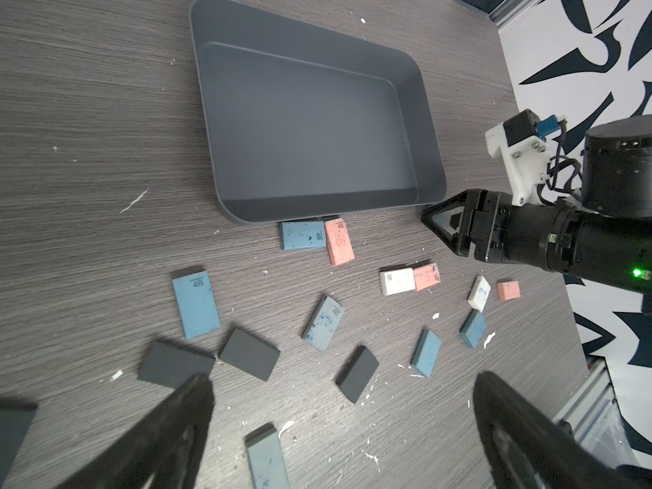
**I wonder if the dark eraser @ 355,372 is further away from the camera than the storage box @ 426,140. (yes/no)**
no

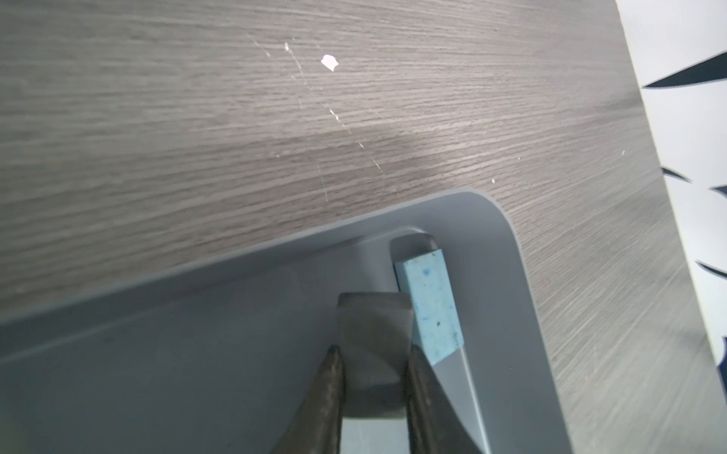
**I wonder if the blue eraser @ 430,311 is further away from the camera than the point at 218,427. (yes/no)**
yes

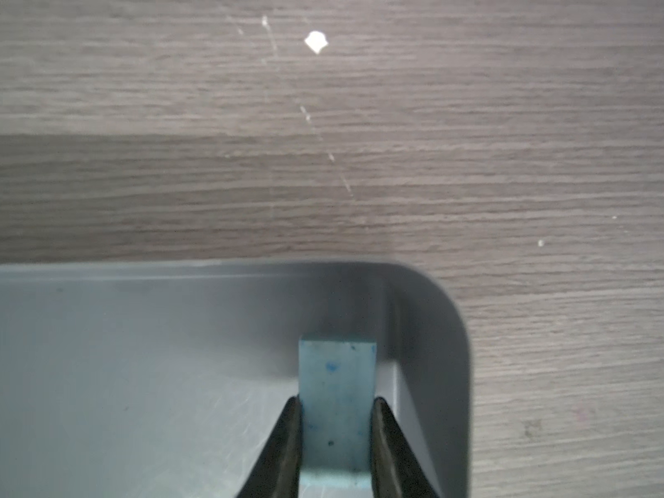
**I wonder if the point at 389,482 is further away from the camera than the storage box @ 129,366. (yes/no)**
no

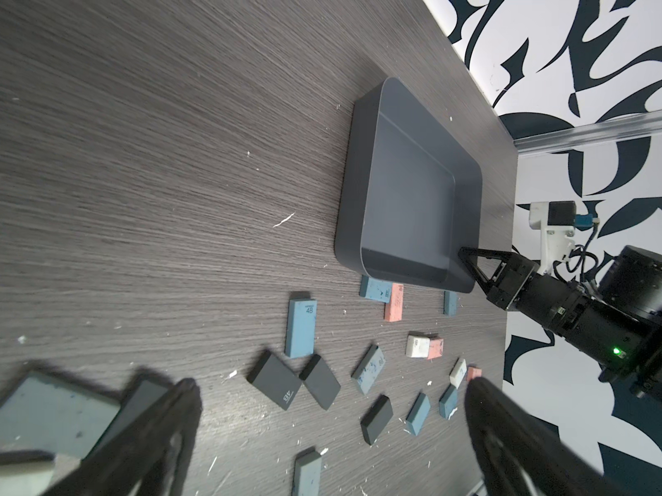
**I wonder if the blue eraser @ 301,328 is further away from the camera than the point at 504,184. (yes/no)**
no

